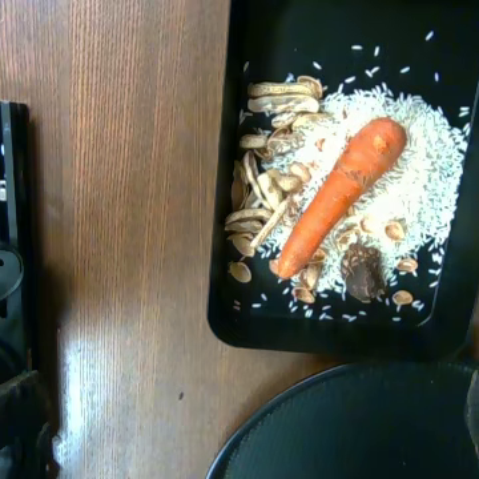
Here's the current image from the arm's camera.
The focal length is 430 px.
the shallow black tray at pixel (x=289, y=33) offset from gripper (L/R)	Right by 1.9 cm
the carrot at pixel (x=371, y=153) distance to camera	29.1 cm
forward gap from the fingertips along the gripper's pointing direction to the shallow black tray at pixel (x=289, y=33)	26.1 cm
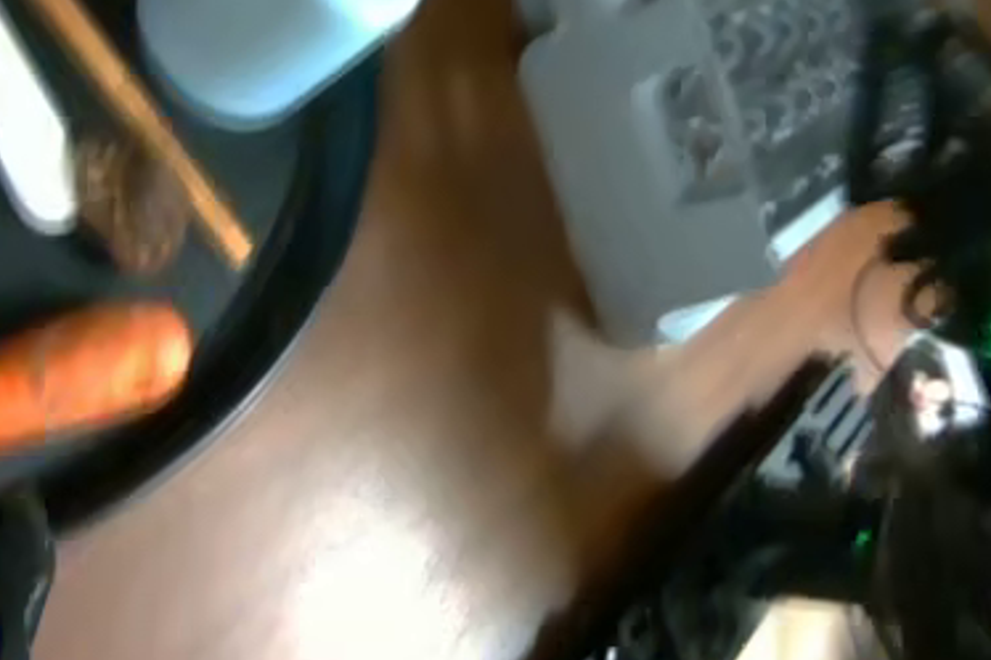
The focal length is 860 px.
the orange carrot at pixel (x=83, y=372) offset from gripper (L/R)	Left by 10.7 cm
the orange carrot at pixel (x=83, y=372) distance to camera	23.8 cm
